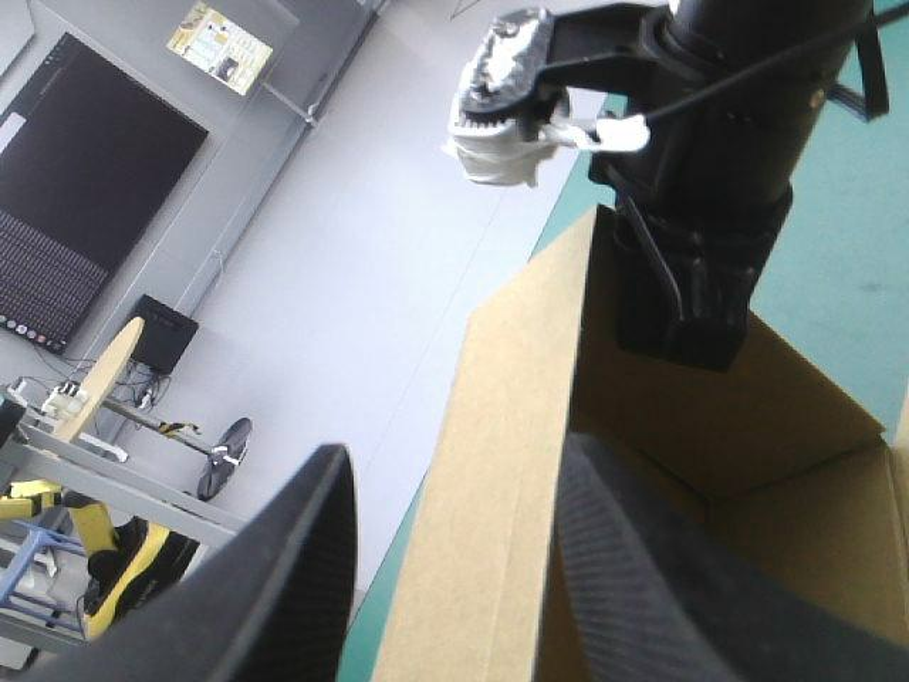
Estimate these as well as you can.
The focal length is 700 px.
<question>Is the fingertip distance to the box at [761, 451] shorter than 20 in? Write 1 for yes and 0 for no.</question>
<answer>1</answer>
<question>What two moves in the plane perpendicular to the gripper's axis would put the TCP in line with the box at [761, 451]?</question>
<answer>right by 6.2 in, then down by 4.8 in</answer>
